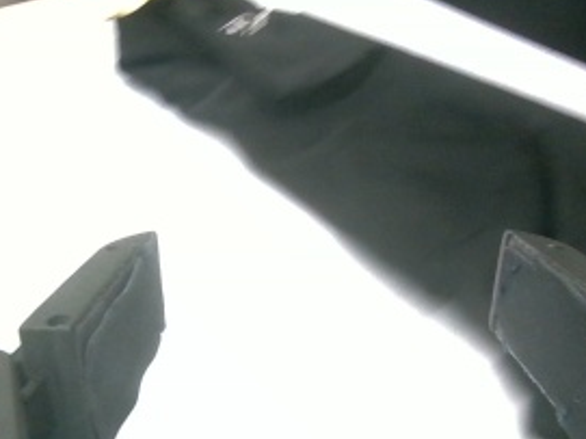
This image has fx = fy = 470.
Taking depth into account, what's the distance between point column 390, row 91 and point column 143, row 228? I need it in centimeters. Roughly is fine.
20 cm.
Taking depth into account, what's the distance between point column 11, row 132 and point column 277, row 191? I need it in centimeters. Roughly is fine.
15 cm.
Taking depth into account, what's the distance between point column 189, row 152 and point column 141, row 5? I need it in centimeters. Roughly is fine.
19 cm.
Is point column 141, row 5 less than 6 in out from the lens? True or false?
False.
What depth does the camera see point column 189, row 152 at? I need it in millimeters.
270 mm.
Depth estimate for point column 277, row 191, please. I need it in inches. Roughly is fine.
10 in.
